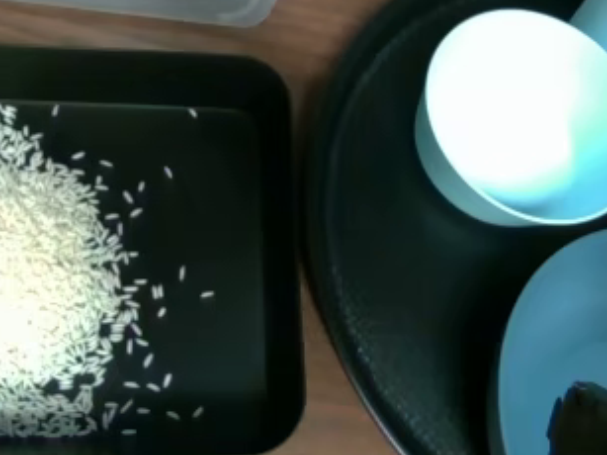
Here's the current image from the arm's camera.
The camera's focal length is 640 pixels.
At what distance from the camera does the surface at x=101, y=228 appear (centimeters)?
Approximately 31 cm

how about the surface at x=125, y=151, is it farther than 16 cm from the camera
Yes

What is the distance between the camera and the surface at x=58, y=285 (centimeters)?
Approximately 30 cm

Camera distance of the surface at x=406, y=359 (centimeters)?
Approximately 33 cm

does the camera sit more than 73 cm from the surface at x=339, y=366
No

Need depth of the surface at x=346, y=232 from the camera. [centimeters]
Approximately 34 cm

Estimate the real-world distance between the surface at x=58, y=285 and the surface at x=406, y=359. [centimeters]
Approximately 17 cm

